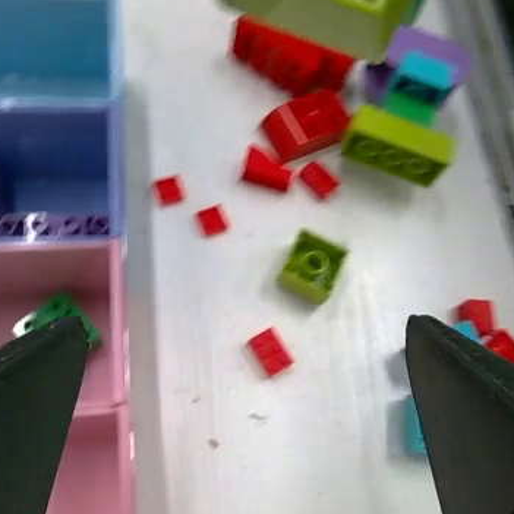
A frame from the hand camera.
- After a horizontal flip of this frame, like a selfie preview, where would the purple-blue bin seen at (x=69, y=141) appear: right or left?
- Right.
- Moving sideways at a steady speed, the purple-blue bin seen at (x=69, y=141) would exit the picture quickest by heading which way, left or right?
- Left.
